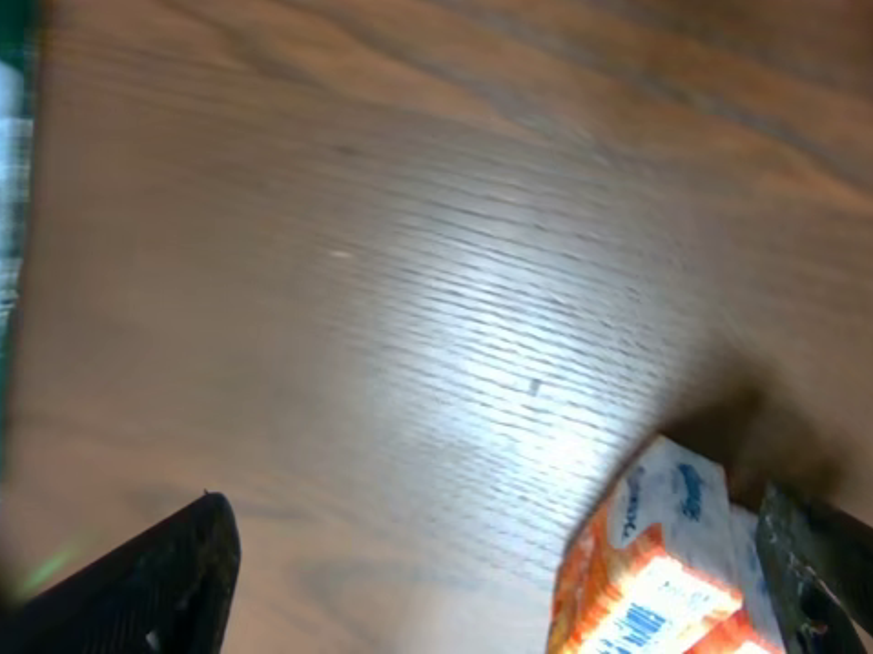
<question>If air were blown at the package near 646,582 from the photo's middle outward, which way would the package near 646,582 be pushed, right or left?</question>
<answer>right</answer>
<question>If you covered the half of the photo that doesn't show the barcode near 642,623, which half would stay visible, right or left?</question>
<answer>right</answer>
